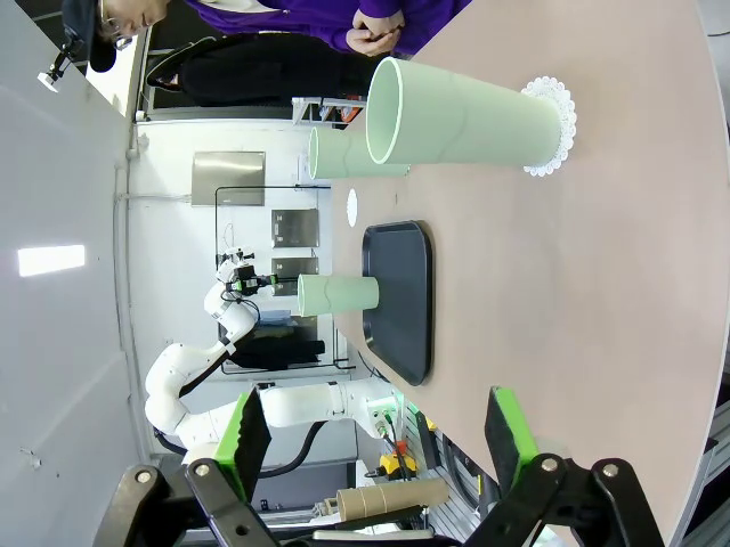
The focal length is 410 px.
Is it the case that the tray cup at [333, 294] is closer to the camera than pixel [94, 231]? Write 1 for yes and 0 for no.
1

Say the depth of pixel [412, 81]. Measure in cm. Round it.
~27 cm

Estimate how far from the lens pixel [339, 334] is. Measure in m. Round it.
~4.61 m

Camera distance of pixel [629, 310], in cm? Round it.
~27 cm

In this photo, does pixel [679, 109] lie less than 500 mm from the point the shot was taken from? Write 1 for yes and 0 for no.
1

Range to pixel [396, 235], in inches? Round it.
~29 in

